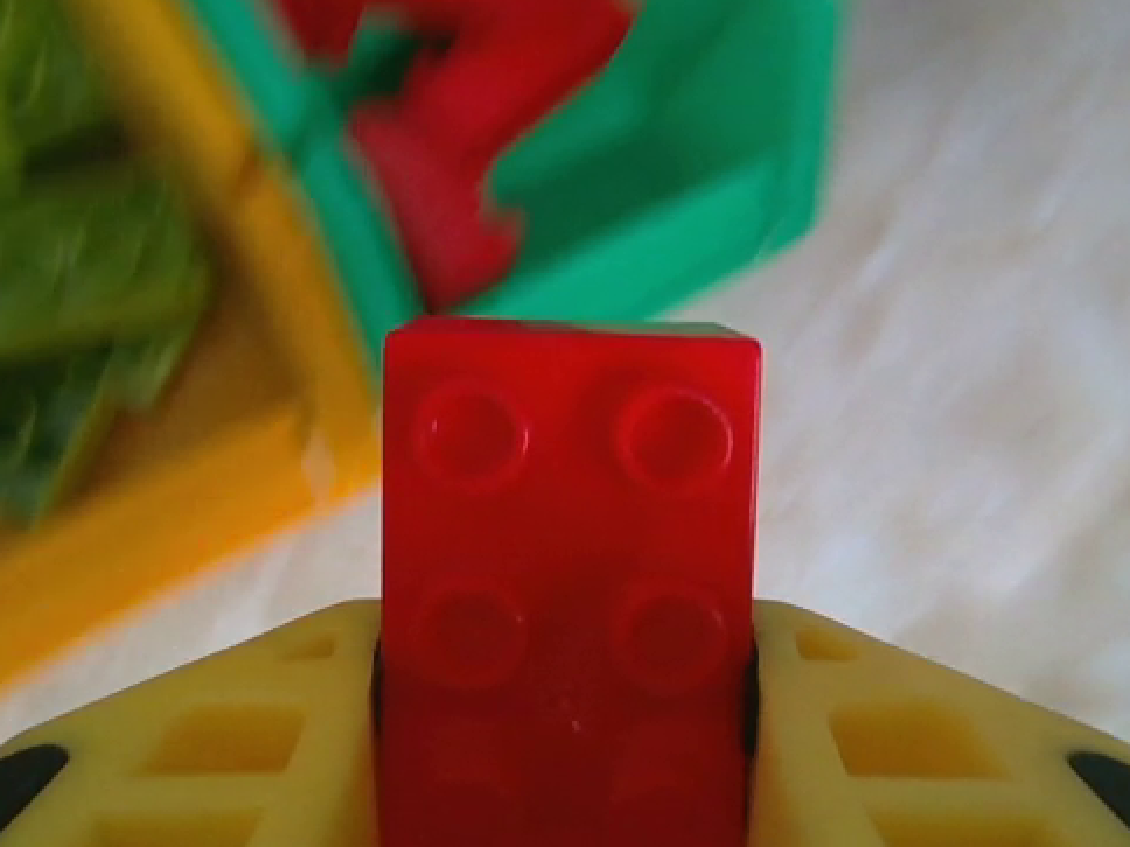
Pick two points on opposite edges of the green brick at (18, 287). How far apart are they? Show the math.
True size ≈ 3.3 cm
Edges: (0, 205), (34, 360)
Size in the image = √((34 − 0)² + (360 − 205)²) = 159 px
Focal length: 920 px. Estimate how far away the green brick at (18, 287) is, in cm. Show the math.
Distance = focal length × true size ÷ size in the image = 920 × 3.3 ÷ 159 = 19.1 cm
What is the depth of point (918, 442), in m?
0.262
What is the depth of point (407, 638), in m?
0.077
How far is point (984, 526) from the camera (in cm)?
26.1
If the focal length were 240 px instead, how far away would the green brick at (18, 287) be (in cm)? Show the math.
Distance = focal length × true size ÷ size in the image = 240 × 3.3 ÷ 159 = 5.0 cm
